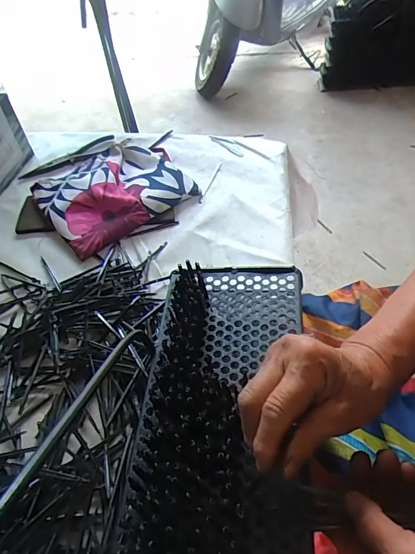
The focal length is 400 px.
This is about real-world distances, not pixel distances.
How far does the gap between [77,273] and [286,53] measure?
2.459 metres

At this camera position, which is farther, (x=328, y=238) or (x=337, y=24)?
(x=337, y=24)

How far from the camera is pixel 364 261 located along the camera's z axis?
1280 mm

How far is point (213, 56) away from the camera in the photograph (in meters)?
2.115

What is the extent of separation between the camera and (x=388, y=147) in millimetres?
1684

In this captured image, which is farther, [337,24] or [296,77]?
[296,77]

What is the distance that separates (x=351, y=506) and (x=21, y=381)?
1.240 ft

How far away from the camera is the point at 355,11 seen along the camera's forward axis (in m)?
1.864

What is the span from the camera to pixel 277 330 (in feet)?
1.260

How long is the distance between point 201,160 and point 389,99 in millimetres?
1635

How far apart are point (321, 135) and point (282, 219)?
1.368 metres

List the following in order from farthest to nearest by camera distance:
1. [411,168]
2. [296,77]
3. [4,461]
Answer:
[296,77] > [411,168] > [4,461]

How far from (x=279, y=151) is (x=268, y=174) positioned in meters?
0.071

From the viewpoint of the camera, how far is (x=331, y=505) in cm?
27.8

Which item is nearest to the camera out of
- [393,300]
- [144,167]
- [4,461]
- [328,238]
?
[393,300]

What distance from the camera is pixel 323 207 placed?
4.716 ft

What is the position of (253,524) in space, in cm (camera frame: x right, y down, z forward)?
(3.2, 17.6, 28.1)

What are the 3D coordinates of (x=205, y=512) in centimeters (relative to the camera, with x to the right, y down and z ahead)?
(-0.1, 17.3, 28.9)

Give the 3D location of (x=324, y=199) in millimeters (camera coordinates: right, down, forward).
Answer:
(439, -290, 1477)

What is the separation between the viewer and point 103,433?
0.409 m

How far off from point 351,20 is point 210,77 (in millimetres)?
732

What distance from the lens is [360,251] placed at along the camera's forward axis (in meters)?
1.314

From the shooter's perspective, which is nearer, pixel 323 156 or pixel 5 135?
pixel 5 135
